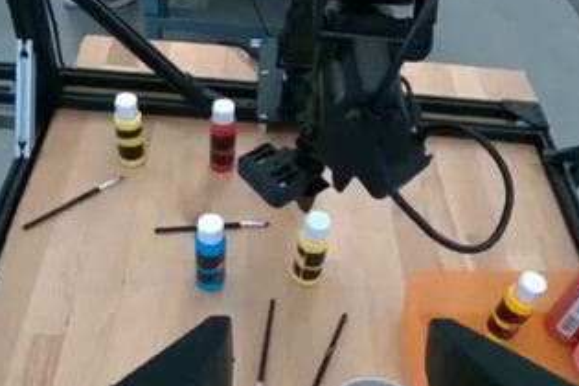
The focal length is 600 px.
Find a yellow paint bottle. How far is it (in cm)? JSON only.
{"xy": [129, 127], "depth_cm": 74.5}
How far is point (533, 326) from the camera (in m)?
0.693
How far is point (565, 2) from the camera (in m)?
3.067
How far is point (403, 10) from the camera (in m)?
0.411
